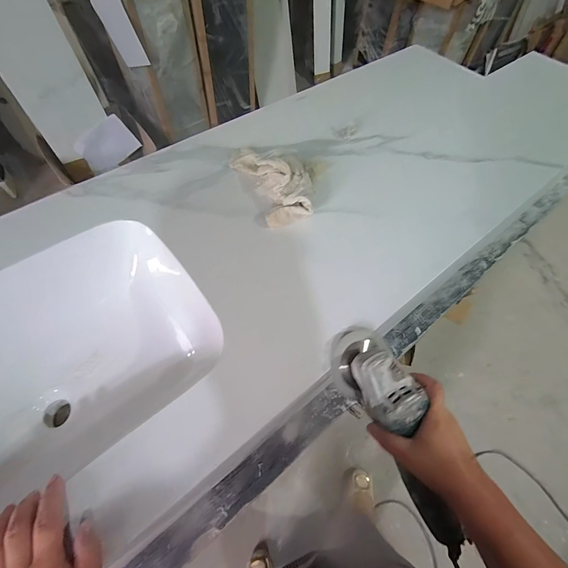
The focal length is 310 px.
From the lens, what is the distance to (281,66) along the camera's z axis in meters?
1.878

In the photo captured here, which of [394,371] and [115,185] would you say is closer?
[394,371]

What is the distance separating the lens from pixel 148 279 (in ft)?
1.840

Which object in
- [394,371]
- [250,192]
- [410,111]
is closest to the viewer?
[394,371]

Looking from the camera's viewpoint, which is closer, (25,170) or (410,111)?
(410,111)

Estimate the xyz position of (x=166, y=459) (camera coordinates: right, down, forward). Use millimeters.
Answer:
(-141, 210, 373)

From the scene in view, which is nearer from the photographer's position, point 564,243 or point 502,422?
point 502,422

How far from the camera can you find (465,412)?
4.364 feet

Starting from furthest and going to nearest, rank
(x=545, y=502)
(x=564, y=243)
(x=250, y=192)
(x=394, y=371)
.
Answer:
(x=564, y=243)
(x=545, y=502)
(x=250, y=192)
(x=394, y=371)

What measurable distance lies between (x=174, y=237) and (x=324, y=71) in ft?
7.447

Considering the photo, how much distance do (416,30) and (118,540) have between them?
260.6cm

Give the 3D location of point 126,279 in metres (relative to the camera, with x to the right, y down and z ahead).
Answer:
(-0.286, -0.008, 0.565)

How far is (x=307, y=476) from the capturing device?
3.683 feet

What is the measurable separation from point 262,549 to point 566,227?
1976 millimetres

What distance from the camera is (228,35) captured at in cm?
155.4

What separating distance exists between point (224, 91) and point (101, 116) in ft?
2.163

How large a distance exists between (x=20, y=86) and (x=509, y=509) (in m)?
2.059

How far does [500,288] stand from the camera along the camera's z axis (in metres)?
1.680

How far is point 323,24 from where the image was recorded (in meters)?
2.002

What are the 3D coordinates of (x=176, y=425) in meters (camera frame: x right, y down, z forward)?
(-0.136, 0.179, 0.394)

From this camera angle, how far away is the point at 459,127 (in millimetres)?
947

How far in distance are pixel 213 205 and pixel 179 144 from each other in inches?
8.19

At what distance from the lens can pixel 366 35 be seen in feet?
6.987
